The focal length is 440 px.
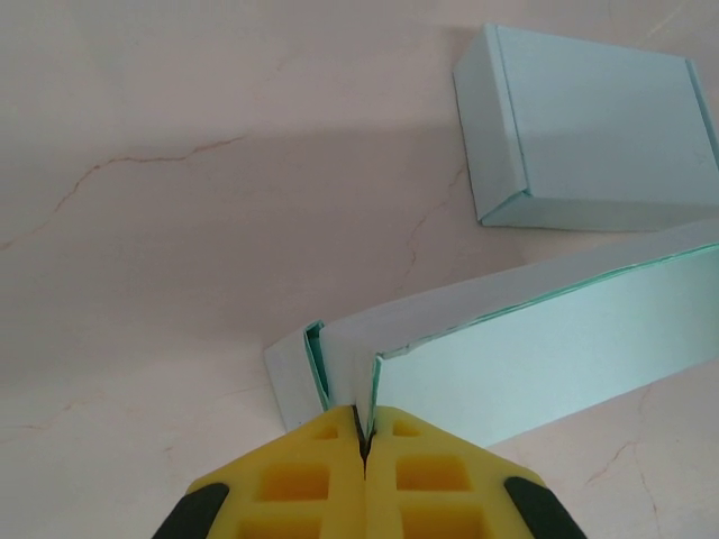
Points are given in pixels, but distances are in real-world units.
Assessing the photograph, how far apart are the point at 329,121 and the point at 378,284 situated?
0.306 feet

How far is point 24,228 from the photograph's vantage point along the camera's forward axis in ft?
0.606

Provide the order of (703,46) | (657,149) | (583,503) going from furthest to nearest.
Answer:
1. (703,46)
2. (657,149)
3. (583,503)

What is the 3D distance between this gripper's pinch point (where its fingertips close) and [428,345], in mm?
24

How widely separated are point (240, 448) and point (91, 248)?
108 millimetres

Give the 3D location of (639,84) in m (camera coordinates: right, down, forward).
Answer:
(0.166, -0.109, 0.260)

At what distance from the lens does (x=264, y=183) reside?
22.1 centimetres

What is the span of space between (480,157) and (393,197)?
0.054 meters

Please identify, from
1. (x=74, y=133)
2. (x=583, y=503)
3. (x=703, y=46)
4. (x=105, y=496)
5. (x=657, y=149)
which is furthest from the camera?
(x=703, y=46)

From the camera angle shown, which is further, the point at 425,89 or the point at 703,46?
the point at 703,46

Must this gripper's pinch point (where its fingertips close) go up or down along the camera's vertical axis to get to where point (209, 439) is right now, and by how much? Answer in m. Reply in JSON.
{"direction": "down", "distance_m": 0.037}

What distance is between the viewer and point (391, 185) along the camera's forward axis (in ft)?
0.793

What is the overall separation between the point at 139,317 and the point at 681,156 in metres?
0.302

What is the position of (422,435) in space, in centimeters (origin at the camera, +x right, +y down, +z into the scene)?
(1.1, 2.9, 7.8)

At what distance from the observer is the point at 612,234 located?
0.280 meters

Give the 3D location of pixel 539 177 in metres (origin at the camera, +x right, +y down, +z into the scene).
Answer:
(0.090, -0.045, 0.219)

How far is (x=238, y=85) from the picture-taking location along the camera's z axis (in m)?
0.230

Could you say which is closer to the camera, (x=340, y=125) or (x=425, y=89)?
(x=340, y=125)

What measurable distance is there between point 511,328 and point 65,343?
17.3 centimetres

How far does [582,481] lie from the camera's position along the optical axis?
0.752 ft

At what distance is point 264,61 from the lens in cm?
23.8

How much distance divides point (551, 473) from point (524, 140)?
0.560ft

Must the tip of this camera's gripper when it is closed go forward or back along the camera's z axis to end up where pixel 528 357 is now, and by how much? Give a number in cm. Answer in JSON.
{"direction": "forward", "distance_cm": 1.9}

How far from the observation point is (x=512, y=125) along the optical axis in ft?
0.733

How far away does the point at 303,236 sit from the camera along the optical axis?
0.220 m

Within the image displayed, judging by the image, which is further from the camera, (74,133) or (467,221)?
(467,221)

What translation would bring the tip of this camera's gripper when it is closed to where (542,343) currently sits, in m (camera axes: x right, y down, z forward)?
(0.045, -0.016, 0.019)
